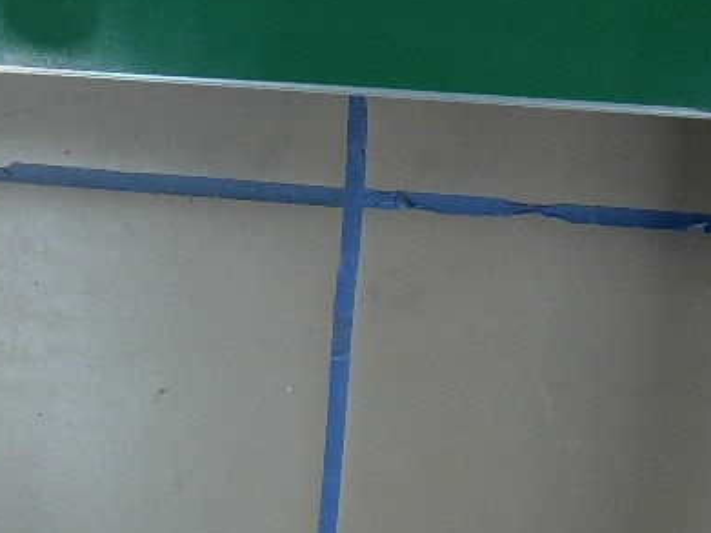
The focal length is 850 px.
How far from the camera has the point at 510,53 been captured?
1.174ft

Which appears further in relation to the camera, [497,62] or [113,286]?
[113,286]

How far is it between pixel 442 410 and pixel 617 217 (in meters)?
0.14

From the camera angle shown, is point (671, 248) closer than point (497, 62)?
No

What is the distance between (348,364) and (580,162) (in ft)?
0.52

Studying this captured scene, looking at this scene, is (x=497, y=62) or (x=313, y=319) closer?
(x=497, y=62)

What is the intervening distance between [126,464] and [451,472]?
0.18 meters

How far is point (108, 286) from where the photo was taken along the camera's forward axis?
1.452ft

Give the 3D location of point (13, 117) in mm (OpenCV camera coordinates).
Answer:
(-172, -75, 431)

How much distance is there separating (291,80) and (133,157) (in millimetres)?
118

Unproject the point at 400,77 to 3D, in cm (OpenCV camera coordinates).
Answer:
(1.9, -7.9, 35.8)

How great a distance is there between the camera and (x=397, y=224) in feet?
1.44

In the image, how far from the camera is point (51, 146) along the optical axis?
433mm

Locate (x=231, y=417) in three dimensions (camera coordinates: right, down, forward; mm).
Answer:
(-67, 81, 452)

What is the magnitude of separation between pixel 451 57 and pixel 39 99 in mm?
212

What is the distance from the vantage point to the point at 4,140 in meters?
0.43

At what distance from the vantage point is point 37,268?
0.44 m

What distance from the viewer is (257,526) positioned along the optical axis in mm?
459

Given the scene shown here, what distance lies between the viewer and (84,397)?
450 millimetres

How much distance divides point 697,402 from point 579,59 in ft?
0.68

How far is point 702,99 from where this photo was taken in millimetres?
360
